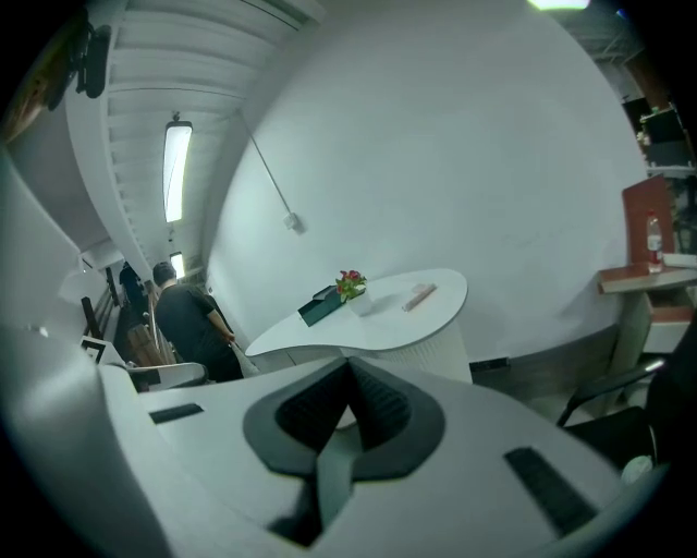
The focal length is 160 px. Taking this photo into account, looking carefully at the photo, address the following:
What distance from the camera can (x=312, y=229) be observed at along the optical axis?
3.306ft

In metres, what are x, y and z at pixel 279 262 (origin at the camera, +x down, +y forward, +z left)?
(-0.133, 1.330, 0.573)

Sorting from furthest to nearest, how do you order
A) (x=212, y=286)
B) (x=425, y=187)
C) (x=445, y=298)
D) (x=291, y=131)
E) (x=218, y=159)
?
1. (x=212, y=286)
2. (x=218, y=159)
3. (x=291, y=131)
4. (x=425, y=187)
5. (x=445, y=298)

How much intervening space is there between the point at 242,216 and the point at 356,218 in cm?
125.9

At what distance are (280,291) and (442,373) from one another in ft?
4.703

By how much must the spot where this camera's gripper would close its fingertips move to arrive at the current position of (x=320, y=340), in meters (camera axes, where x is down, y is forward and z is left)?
(0.148, 0.398, 0.078)

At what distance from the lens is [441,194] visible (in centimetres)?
57.8

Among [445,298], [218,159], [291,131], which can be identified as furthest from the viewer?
[218,159]

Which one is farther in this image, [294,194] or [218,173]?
[218,173]

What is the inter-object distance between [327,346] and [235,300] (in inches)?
105.45

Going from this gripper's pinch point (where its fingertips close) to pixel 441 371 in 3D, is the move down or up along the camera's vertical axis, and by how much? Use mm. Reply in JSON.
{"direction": "down", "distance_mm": 221}

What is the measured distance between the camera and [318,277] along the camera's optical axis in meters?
1.144

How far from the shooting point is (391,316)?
0.420 m

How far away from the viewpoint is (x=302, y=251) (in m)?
1.128

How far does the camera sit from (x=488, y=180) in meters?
0.458

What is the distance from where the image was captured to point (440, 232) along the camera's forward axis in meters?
0.640

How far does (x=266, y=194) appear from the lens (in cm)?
111.2

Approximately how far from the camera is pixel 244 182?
1203 mm

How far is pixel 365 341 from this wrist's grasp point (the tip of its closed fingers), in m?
0.283

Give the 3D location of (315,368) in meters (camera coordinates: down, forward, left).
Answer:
(0.055, 0.092, 0.019)

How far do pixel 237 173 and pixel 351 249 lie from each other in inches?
53.09

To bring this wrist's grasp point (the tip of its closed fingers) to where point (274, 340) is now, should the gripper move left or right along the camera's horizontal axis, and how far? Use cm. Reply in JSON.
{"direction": "left", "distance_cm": 35.7}

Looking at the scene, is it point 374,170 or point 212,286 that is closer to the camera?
point 374,170

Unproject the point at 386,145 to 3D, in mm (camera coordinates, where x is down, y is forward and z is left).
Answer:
(-585, 602, -172)

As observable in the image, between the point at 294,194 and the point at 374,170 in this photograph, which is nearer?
the point at 374,170

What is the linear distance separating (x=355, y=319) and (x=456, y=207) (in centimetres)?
59.5

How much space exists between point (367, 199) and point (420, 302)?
574 mm
